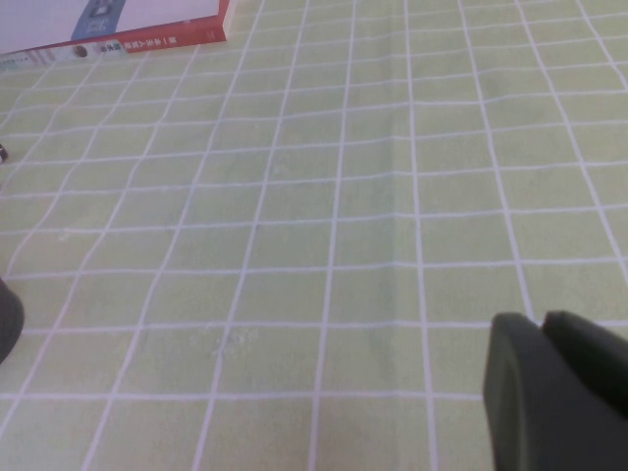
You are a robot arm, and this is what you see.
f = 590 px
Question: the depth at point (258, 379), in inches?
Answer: about 10.6 inches

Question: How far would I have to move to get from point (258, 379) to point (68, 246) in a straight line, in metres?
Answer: about 0.168 metres

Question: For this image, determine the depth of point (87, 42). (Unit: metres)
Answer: about 0.556 metres

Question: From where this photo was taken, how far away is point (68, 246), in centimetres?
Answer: about 36.5 centimetres

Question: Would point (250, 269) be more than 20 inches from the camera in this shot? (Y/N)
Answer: N

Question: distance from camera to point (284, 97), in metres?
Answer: about 0.455 metres

